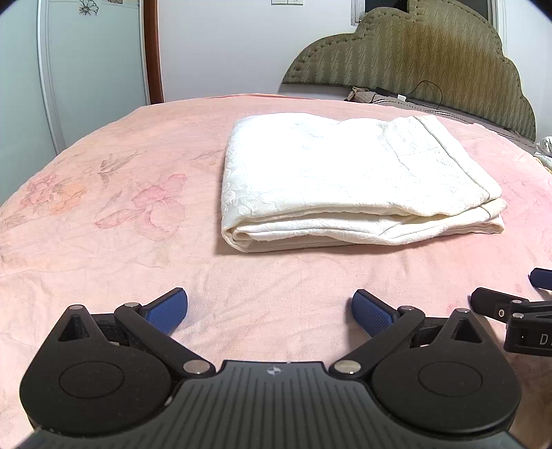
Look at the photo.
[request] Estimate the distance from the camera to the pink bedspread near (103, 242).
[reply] 19.7 cm
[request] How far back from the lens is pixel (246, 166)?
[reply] 22.1 cm
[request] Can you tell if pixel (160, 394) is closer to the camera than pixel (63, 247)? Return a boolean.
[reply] true
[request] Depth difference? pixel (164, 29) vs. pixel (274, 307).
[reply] 85.6 cm
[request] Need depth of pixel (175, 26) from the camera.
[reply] 101.0 cm
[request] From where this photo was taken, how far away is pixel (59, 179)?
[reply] 27.4 cm
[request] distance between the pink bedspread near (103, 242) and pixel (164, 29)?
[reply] 147.9 cm
